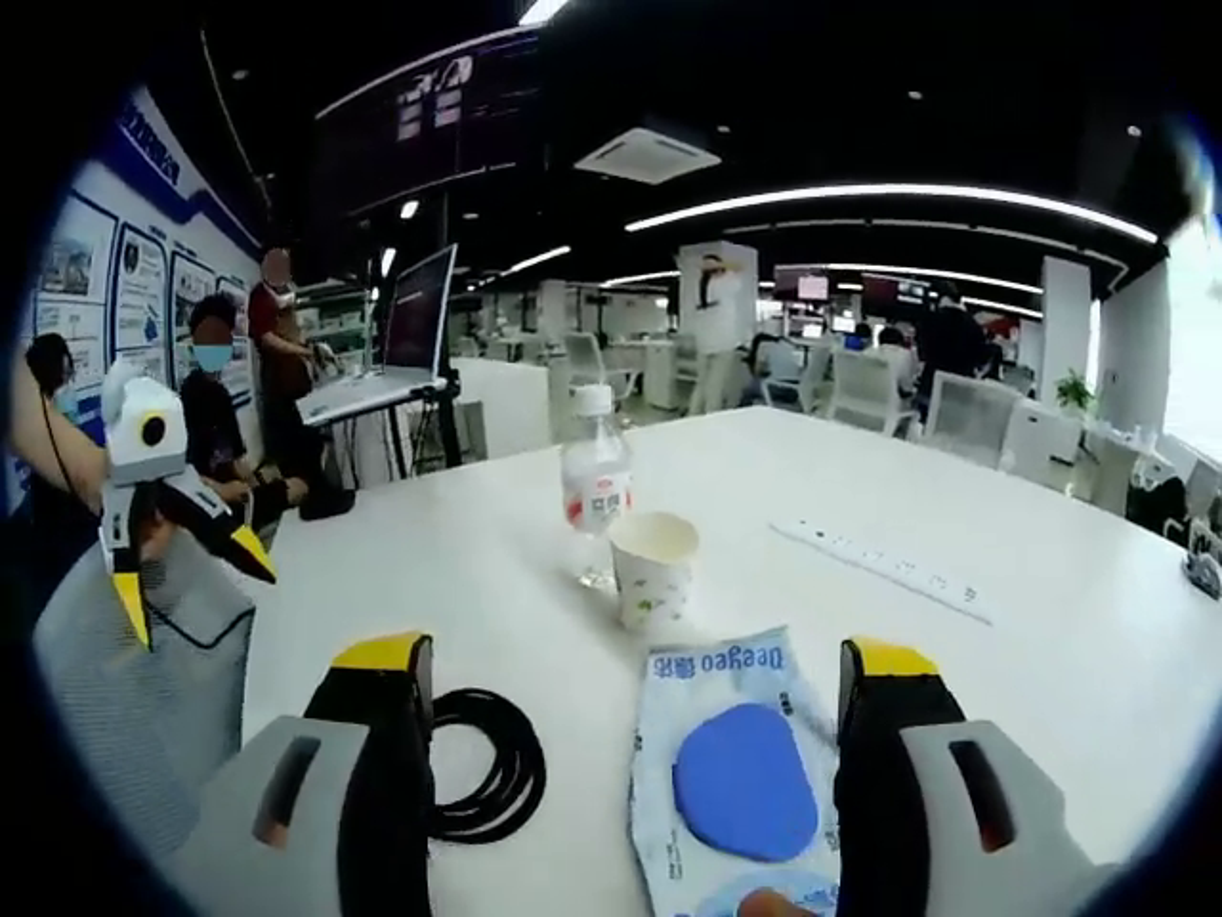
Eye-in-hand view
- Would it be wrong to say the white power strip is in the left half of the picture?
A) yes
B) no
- A
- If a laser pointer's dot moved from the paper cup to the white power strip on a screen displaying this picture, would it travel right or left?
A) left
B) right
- B
